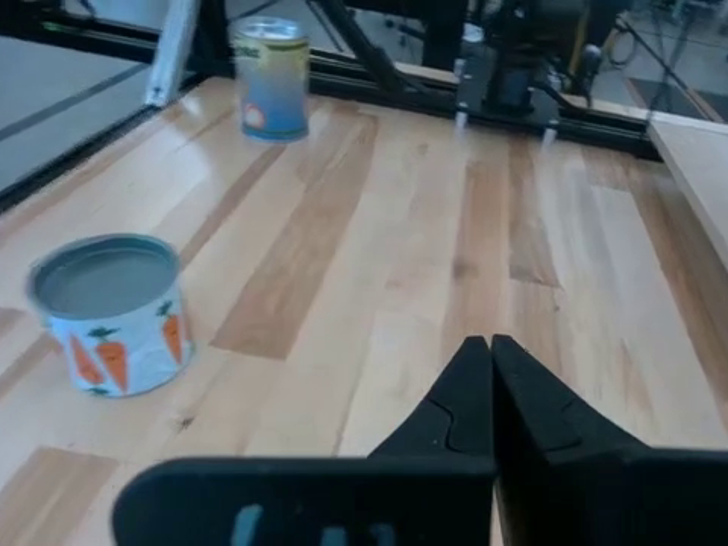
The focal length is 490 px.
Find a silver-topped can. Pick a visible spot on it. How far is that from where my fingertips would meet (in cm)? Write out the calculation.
Where the fingertips would meet: pixel (479, 359), depth ≈ 10.9 cm
Silver-topped can: pixel (270, 44), depth ≈ 44.1 cm
Ahead = object depth − fingertip depth = 44.1 − 10.9 = 33.2 cm
Right of the fingertips ≈ -15.6 cm
Down from the fingertips ≈ -22.6 cm
Straight-line distance = √(ahead² + right² + down²) = √(33.2² + (-15.6)² + (-22.6)²) = 43.1 cm
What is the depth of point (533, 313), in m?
0.358
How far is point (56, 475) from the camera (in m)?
0.225
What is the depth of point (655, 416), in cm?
30.1
